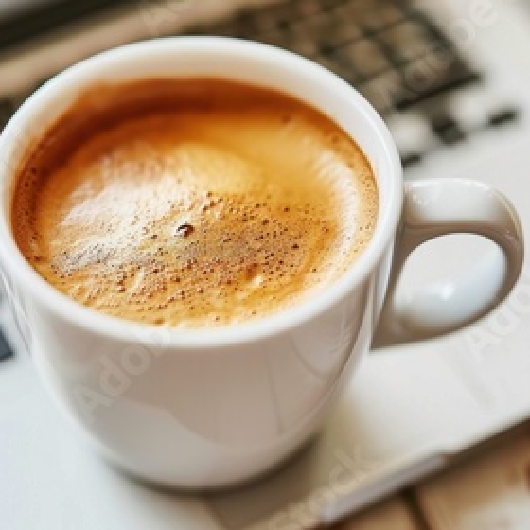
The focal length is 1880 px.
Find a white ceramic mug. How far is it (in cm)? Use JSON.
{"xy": [250, 362], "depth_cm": 37.8}
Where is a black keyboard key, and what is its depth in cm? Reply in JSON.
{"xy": [432, 78], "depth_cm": 50.6}
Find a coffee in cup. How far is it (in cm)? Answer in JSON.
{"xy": [192, 203], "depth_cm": 40.9}
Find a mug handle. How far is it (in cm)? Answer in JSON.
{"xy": [466, 288], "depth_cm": 42.3}
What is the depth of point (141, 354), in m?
0.374
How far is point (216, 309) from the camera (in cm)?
39.0
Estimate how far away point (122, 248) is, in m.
0.401
